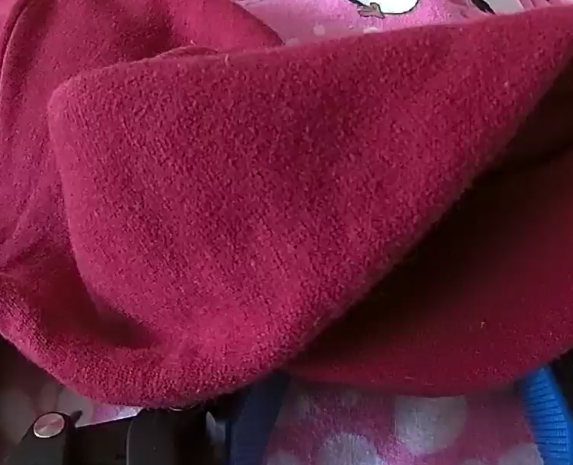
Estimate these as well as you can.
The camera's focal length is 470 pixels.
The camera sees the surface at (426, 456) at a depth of 9 cm.
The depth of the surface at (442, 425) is 10 cm.
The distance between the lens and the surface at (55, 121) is 8 cm.
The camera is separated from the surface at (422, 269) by 8 cm.
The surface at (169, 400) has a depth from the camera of 8 cm.
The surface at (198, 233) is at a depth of 7 cm.
